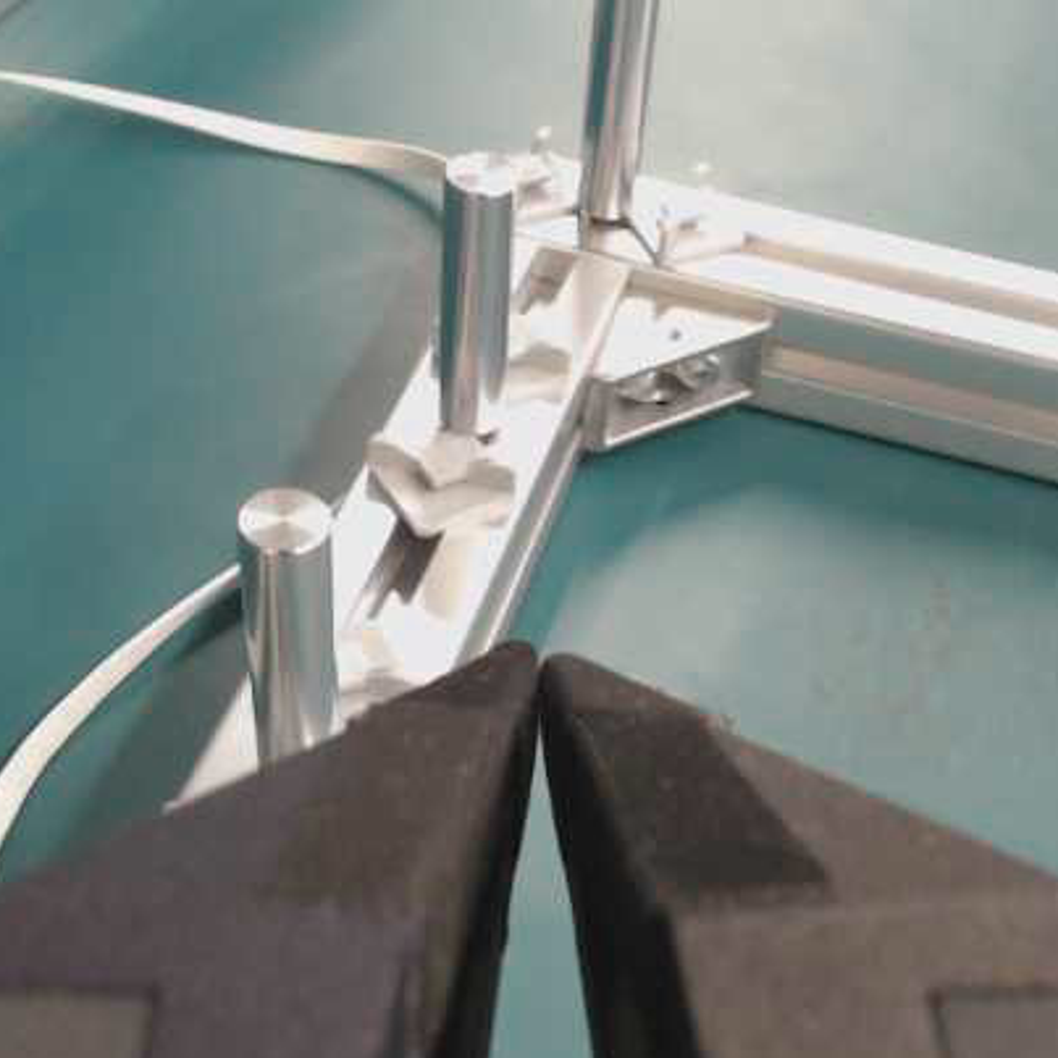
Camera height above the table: 23.1 cm
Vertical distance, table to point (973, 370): 2.4 cm
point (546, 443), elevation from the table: 3.0 cm
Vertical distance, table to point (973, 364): 2.7 cm
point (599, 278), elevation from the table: 3.0 cm
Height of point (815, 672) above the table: 0.0 cm
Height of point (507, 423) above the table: 3.2 cm
